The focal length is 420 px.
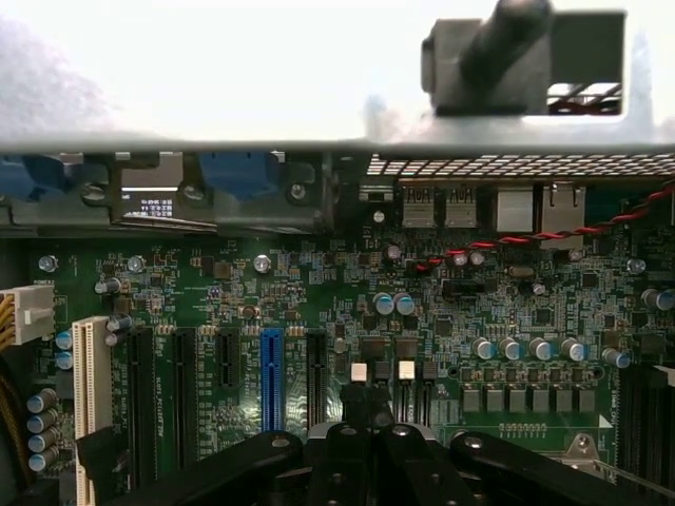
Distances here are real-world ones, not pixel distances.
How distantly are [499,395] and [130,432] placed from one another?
0.169 meters

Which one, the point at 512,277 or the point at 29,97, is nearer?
the point at 29,97

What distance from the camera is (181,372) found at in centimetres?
18.8

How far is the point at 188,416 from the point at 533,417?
0.161m

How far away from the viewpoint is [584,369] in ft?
0.626

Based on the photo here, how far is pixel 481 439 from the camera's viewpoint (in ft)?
0.328

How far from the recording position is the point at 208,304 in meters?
0.193

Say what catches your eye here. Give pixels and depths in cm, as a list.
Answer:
- motherboard (316, 294): 19.2 cm

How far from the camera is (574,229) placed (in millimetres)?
160

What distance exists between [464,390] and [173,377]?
13.3 centimetres

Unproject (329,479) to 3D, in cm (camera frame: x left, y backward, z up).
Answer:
(0.1, -8.0, -4.3)

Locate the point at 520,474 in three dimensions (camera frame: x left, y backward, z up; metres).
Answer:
(-0.038, -0.084, -0.044)

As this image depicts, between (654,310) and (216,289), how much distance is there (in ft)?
0.665

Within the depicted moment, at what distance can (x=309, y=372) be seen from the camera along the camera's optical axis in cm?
18.9

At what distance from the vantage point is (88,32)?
39 mm

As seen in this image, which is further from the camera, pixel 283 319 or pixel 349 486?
pixel 283 319

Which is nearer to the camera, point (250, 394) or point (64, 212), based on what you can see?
point (64, 212)

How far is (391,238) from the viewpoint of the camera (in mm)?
190
